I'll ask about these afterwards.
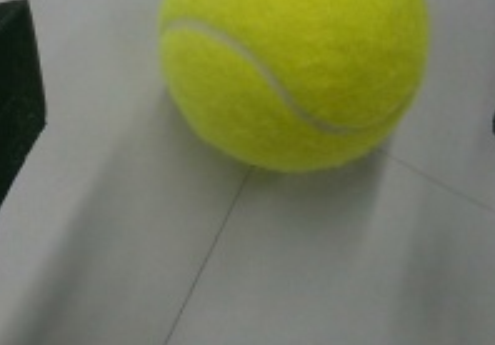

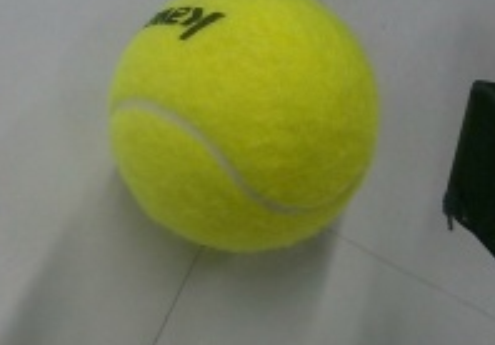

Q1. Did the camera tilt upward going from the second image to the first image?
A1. no

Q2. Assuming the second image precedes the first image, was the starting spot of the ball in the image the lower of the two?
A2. yes

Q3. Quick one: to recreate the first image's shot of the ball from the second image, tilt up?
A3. no

